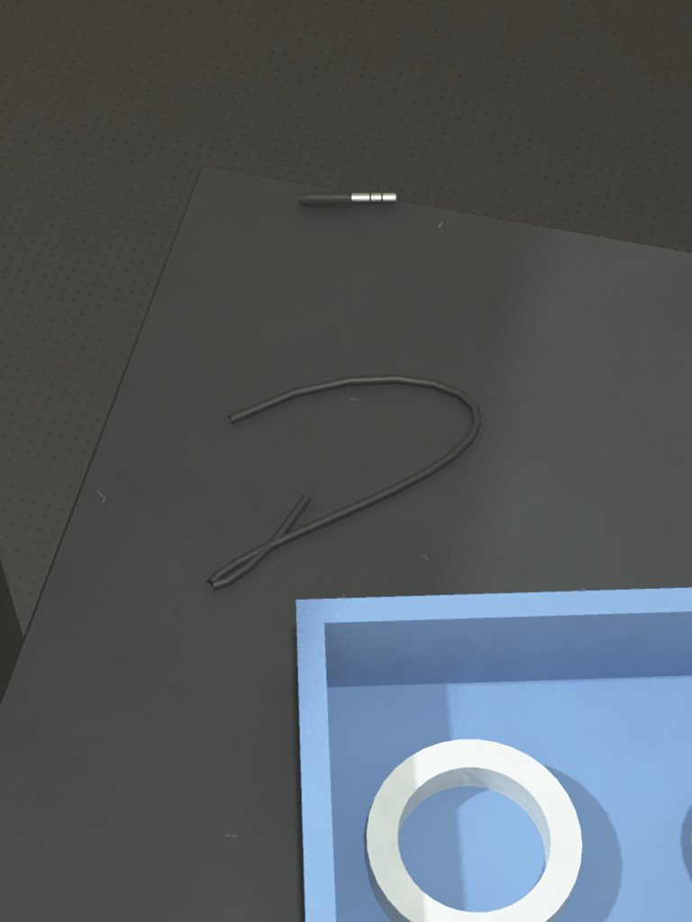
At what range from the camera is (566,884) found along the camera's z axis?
0.845m

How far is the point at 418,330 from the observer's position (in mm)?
1071

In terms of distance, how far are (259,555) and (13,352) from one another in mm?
1158

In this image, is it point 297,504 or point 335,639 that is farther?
point 297,504

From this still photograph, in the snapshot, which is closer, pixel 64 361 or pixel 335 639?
pixel 335 639

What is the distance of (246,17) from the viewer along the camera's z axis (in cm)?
239.3

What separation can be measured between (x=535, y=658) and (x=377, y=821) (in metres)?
0.123

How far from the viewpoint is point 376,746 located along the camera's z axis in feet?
2.989

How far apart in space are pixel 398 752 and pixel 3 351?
1.266 metres

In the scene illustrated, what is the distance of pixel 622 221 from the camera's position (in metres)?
2.191

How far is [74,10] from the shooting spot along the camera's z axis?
239.7 cm

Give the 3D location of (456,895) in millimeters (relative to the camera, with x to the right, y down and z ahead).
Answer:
(55, 217, 866)

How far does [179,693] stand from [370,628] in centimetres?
12.1

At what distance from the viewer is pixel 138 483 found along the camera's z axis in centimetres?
100.5

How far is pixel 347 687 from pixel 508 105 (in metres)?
1.512

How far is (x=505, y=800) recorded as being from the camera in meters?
0.895

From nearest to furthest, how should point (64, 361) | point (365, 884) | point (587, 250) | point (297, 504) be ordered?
1. point (365, 884)
2. point (297, 504)
3. point (587, 250)
4. point (64, 361)

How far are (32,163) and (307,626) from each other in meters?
1.493

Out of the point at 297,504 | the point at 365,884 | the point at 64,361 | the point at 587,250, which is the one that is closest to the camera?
the point at 365,884

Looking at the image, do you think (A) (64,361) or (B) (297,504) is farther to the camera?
(A) (64,361)

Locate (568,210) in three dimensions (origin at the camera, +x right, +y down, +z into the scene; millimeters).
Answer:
(282, -318, 2201)

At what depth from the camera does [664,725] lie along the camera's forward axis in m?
0.920

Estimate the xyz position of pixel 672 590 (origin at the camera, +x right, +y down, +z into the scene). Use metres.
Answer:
(0.166, 0.066, 0.883)
